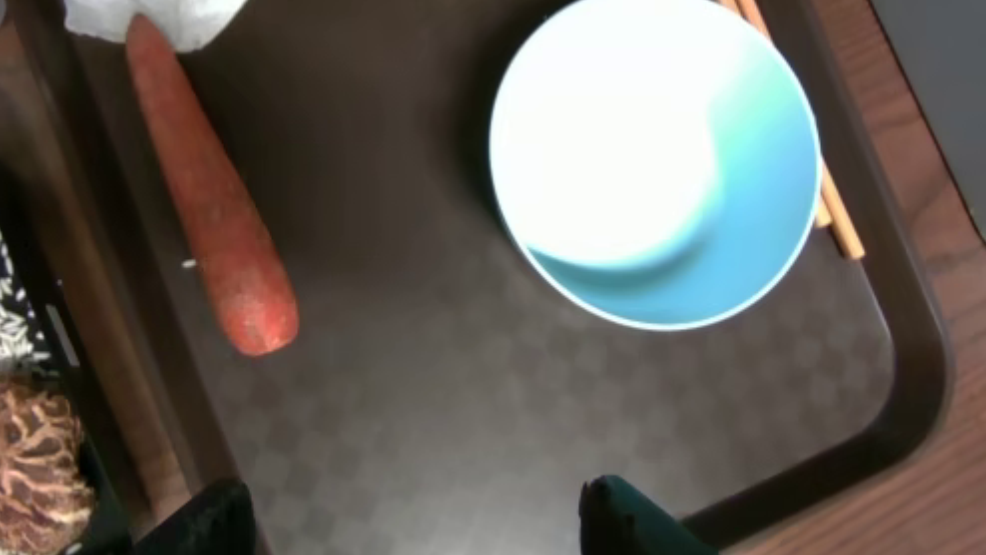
Operator: Before I go further, how long is the carrot at 230,242?
Robot: It measures roughly 5.4 inches.
Operator: Please identify which of the small light-blue cup at 581,102 and the carrot at 230,242 is nearest the camera.
Robot: Closer: the carrot
Operator: How wide is the carrot at 230,242, for grasping purposes?
Robot: Roughly 0.9 inches.
